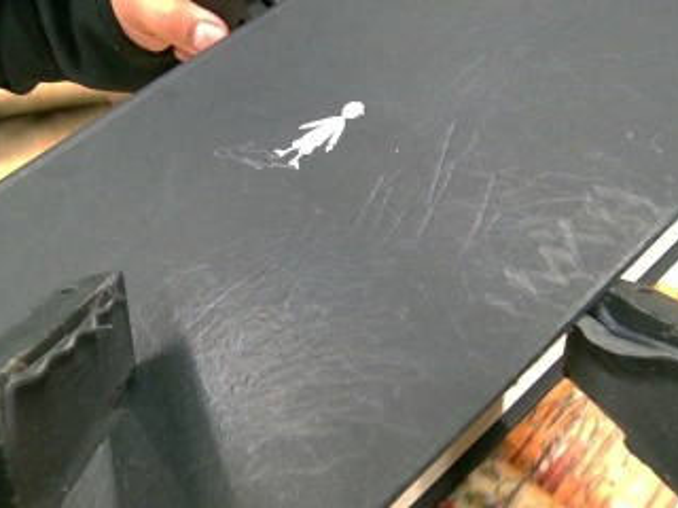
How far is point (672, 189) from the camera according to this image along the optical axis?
0.091m

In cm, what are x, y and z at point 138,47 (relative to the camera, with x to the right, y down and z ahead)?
(-10.5, -10.9, 23.4)

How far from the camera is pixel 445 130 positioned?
11.3cm

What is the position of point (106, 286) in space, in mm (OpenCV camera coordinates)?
(-42, 6, 80)

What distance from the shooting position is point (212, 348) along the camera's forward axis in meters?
0.092

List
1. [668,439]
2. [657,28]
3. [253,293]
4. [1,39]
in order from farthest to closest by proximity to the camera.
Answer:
1. [1,39]
2. [657,28]
3. [253,293]
4. [668,439]

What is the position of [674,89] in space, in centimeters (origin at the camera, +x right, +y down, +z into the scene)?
(7.3, -3.6, 10.5)

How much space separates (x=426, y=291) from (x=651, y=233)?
41mm

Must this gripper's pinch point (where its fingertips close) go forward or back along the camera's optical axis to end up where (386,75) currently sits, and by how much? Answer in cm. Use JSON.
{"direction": "forward", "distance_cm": 2.4}

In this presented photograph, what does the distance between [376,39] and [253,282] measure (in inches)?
3.89

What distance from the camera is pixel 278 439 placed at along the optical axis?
0.079 m

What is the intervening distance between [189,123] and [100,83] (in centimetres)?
15.9

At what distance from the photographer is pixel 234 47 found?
0.172m

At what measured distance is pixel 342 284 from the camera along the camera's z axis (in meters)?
0.094

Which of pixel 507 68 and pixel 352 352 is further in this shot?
pixel 507 68

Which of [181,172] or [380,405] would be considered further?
[181,172]

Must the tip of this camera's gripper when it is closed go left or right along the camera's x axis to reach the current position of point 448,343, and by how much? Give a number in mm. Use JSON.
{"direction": "right", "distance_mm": 19}

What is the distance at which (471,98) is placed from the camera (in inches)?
4.67

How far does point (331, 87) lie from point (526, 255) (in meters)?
0.081

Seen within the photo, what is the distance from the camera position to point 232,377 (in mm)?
88

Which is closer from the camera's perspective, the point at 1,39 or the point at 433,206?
the point at 433,206

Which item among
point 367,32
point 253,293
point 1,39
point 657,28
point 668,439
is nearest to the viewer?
point 668,439

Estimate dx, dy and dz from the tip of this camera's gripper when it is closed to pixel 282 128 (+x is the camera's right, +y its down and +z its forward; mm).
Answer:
(-17, -45, 20)

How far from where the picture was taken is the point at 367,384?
3.23 inches

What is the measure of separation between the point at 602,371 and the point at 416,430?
0.107 ft

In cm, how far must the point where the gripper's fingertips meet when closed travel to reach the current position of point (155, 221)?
5.4

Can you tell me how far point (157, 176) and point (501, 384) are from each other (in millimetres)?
109
